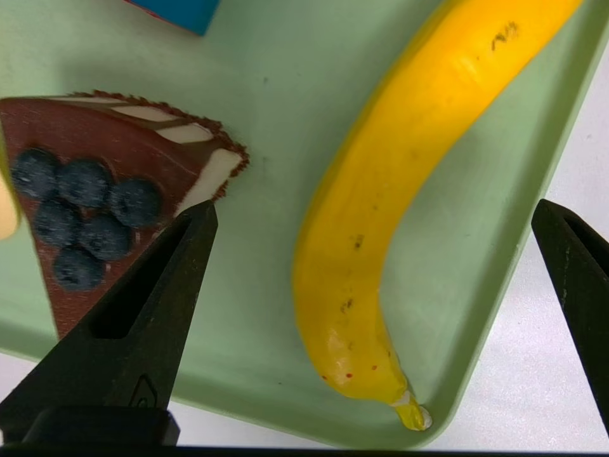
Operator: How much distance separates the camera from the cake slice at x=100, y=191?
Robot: 13.2 cm
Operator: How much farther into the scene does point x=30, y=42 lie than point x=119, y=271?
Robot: 3.1 cm
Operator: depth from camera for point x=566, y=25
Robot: 14.5 cm
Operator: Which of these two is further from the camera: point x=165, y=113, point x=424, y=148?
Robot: Point x=165, y=113
